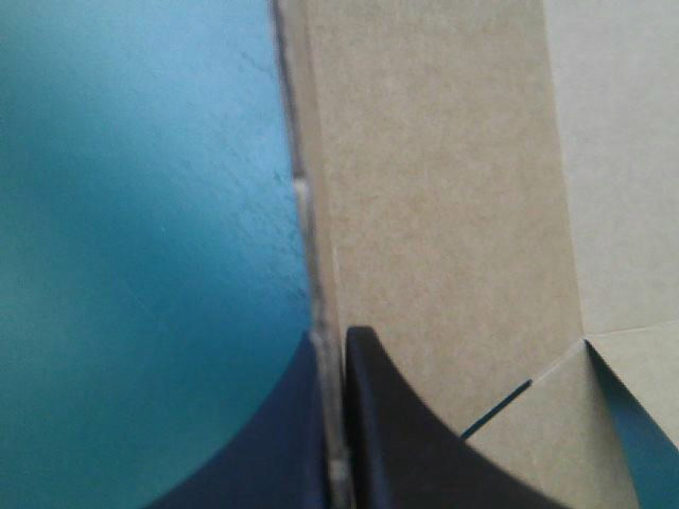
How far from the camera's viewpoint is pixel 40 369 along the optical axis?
1.054ft

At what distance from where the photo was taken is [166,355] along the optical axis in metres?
0.32

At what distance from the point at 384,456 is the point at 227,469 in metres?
0.02

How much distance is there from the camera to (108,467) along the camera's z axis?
31.1 cm

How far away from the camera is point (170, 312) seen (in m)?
0.32

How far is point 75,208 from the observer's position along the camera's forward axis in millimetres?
335

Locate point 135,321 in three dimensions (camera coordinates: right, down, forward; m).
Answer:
(-0.122, 0.057, 0.323)

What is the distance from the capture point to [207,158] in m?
0.34

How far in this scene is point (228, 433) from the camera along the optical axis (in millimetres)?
311

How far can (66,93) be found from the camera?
346 millimetres

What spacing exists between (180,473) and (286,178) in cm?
18.6

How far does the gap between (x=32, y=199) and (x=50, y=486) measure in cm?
17.4

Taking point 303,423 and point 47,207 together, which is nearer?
point 303,423

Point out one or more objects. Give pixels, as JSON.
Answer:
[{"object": "raised side wall", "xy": [425, 211]}]

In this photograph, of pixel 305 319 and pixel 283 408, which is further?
pixel 305 319

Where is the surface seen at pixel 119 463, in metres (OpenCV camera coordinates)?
(-0.127, 0.139, 0.311)

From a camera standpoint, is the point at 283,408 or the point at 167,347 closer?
the point at 283,408

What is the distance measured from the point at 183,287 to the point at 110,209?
6.9 centimetres
